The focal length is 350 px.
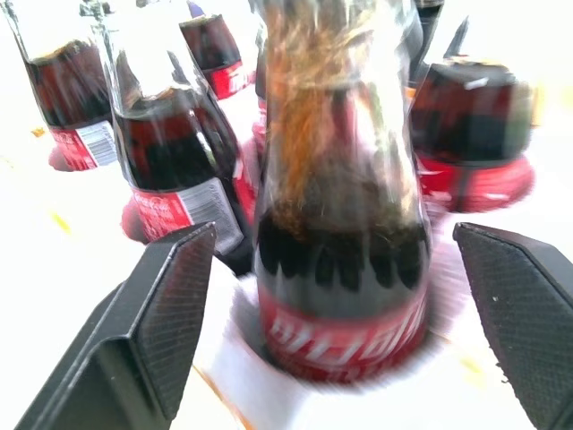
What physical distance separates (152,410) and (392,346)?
66mm

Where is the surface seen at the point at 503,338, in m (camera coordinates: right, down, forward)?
(0.050, 0.028, 0.079)

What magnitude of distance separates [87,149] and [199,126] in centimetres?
9.6

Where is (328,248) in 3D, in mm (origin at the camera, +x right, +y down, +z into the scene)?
(12, 9, 93)

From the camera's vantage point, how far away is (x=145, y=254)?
7.4 centimetres

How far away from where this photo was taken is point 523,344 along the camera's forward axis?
7.2 centimetres

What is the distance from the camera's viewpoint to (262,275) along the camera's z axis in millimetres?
107

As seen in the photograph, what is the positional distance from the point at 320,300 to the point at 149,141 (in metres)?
0.093

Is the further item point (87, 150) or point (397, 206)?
point (87, 150)

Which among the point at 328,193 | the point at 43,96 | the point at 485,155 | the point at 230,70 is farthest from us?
the point at 230,70

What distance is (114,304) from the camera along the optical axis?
0.201 ft

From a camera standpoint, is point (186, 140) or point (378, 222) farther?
point (186, 140)

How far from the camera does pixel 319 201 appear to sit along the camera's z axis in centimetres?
9.1

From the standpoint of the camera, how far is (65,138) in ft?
0.650

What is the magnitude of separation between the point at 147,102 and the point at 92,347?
0.337ft

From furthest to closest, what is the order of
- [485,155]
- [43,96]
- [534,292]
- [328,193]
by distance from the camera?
1. [43,96]
2. [485,155]
3. [328,193]
4. [534,292]

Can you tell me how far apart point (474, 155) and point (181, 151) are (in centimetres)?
11.4

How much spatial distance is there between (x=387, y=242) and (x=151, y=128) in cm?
9.9

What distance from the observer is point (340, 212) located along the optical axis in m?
0.090

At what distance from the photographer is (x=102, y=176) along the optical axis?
197 millimetres

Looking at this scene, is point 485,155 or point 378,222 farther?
point 485,155

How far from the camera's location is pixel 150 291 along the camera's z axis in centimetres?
6.4

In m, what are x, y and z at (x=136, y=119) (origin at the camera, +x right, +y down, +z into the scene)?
(-0.057, -0.037, 0.137)
